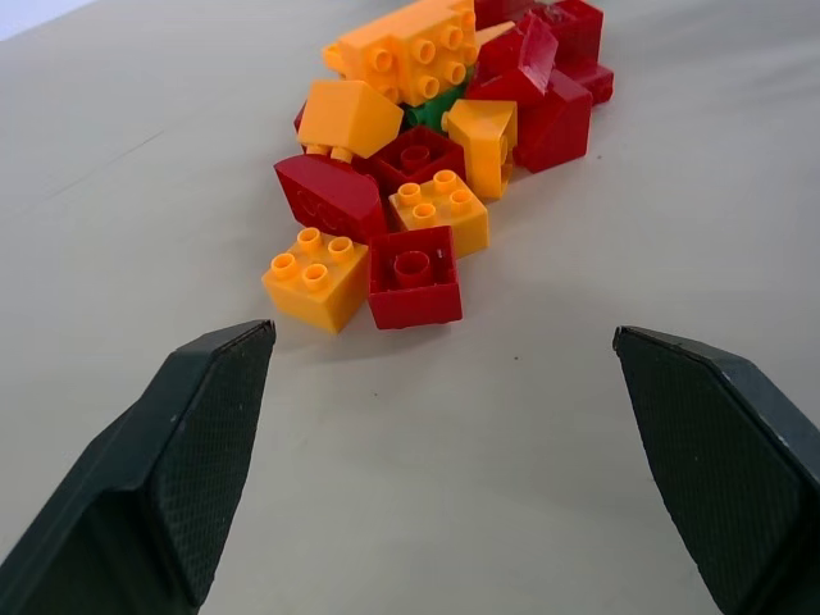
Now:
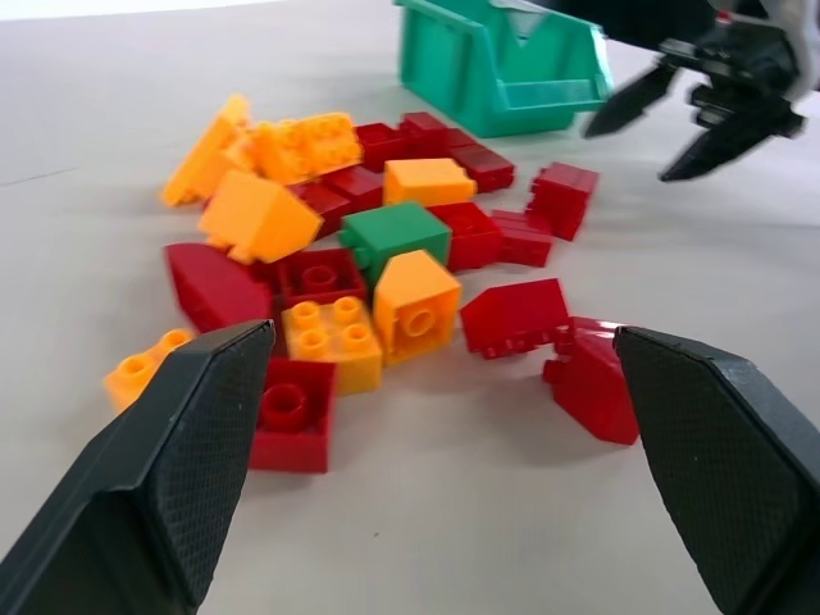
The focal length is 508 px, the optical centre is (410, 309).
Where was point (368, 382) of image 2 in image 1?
[480, 240]
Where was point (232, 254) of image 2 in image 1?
[333, 156]
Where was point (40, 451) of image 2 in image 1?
hidden
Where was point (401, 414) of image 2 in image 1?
[516, 264]
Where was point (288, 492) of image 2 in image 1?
[432, 340]
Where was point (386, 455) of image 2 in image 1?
[510, 298]
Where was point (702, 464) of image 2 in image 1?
on the gripper
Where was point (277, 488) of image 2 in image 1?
[422, 339]
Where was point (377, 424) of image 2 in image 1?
[495, 276]
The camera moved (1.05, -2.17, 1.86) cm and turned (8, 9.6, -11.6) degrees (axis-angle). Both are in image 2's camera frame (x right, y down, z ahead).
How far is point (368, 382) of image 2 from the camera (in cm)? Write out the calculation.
In image 1: (480, 240)
Lens distortion: small
Without the rotation = (480, 240) rotated by (-8, -9.6, 11.6) degrees = (400, 318)
Disparity in y = 318 - 382 = -64 px
Pixels from centre = 318 - 309 = 9 px
Depth = (focal length * move down - pixels from centre * move ahead) / disparity = (508 * (-2.17) - 9 * 1.86) / (-64) = (-1102.36 - 16.74) / (-64) = -1119.1 / (-64) = 17.5 cm
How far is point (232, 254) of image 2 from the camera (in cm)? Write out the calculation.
In image 1: (333, 156)
Lens distortion: small
Without the rotation = (333, 156) rotated by (-8, -9.6, 11.6) degrees = (273, 206)
Disparity in y = 206 - 254 = -48 px
Pixels from centre = 206 - 309 = -103 px
Depth = (focal length * move down - pixels from centre * move ahead) / disparity = (508 * (-2.17) - (-103) * 1.86) / (-48) = (-1102.36 - (-191.58)) / (-48) = -910.78 / (-48) = 19.0 cm
